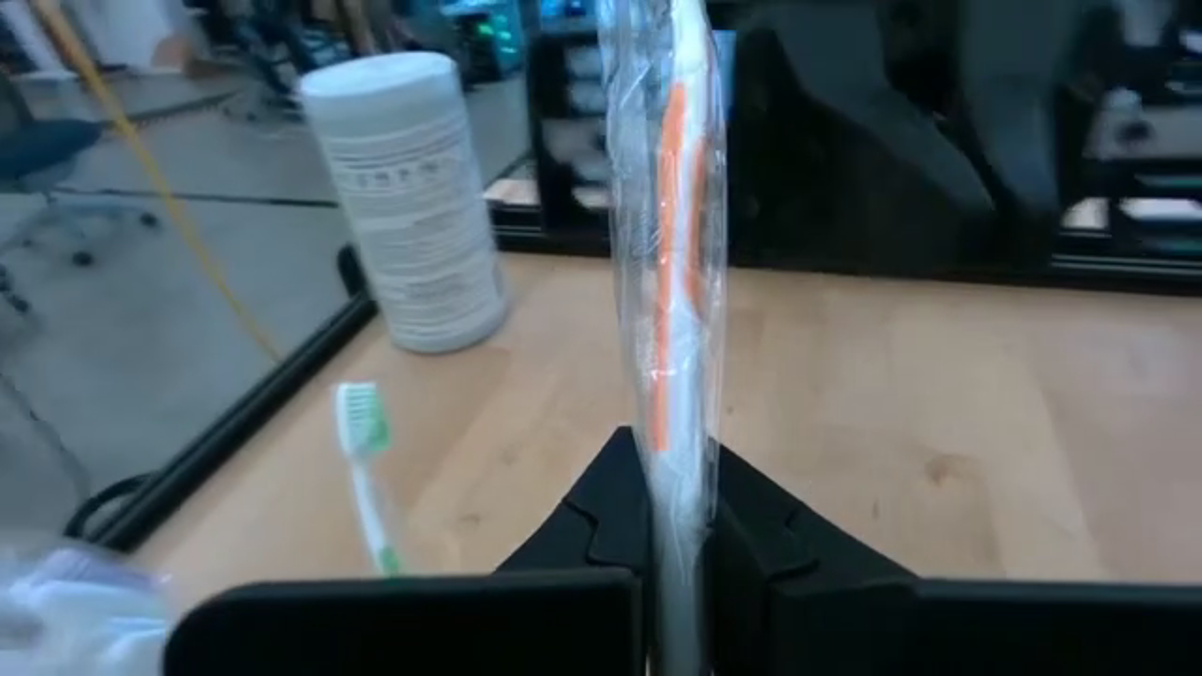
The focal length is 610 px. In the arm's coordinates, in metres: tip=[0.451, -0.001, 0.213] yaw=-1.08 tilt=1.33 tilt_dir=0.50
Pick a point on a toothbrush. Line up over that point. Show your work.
Toothbrush: at (357, 395)
Spot straight below the gripper: below the picture
Gap right in the picture ~ -0.109 m
Gap up in the picture ~ 0.101 m
Picture right, in the arm's axes = (cos(yaw), sin(yaw)) = (cos(-1.08), sin(-1.08)) = (0.471, -0.882)
Picture up, in the arm's axes = (-sin(yaw), cos(yaw)) = (0.882, 0.471)
Move = gap right * picture right + gap up * picture up = -0.109 * (0.471, -0.882) + 0.101 * (0.882, 0.471) = (0.038, 0.144) m
Goal = tip + move = (0.451, -0.001) + (0.038, 0.144) = (0.489, 0.143) m
Distance to move = sqrt(0.038**2 + 0.144**2) = 0.149 m
Lined up already (within 0.02 m)? 0.149 >= 0.02, so no
